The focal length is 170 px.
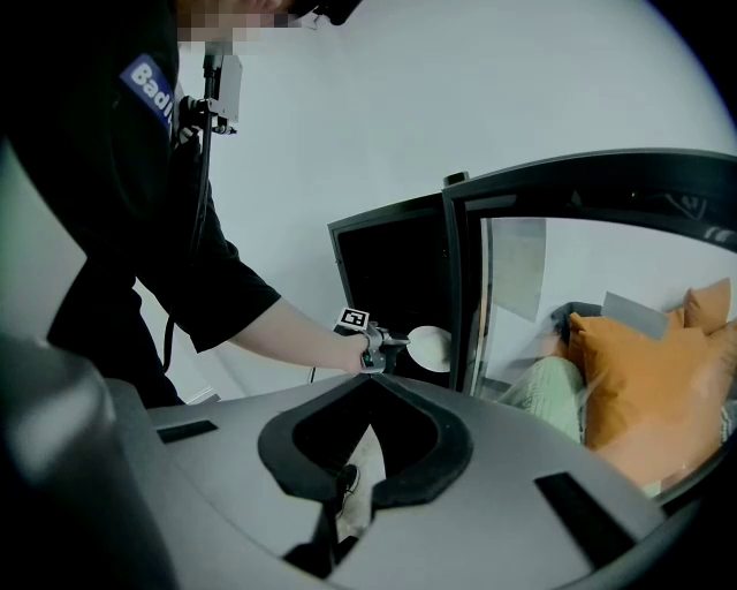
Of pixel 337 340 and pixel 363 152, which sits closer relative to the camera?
pixel 337 340

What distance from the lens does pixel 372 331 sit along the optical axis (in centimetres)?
36.5

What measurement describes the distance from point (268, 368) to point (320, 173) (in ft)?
3.105

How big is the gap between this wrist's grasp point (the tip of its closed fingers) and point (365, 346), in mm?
249

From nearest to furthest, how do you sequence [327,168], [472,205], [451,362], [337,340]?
[472,205]
[451,362]
[337,340]
[327,168]

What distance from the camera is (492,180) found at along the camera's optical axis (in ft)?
0.371

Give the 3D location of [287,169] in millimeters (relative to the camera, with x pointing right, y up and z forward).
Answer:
(-366, 543, 638)

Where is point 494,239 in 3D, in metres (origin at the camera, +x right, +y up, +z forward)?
(0.142, 0.060, 0.169)

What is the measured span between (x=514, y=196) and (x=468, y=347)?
22.0 cm

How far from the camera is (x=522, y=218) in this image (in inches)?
4.88

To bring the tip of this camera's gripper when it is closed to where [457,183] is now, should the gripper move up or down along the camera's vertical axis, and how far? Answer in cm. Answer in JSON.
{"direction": "up", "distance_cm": 17.0}

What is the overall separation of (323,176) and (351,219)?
54.7 cm

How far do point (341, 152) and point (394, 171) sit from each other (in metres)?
0.305

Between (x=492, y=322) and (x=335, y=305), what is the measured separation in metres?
0.755

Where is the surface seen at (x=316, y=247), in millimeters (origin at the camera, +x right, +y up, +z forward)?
(-251, 210, 782)

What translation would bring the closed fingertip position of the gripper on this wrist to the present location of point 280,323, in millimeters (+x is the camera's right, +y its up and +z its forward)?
(-132, 4, 144)

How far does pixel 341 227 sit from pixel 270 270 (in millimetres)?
428

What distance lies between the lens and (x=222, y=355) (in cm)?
56.4

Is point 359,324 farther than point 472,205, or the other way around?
point 359,324

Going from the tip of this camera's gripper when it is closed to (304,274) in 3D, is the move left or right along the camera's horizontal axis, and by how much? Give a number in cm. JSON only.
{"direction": "left", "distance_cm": 29.2}

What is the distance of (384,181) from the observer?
0.810 metres

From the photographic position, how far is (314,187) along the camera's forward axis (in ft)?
2.376

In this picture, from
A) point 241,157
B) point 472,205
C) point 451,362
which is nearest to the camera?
point 472,205

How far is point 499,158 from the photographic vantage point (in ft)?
1.540

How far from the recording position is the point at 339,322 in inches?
14.45

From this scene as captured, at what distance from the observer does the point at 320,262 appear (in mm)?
806

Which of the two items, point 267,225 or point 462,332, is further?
point 267,225
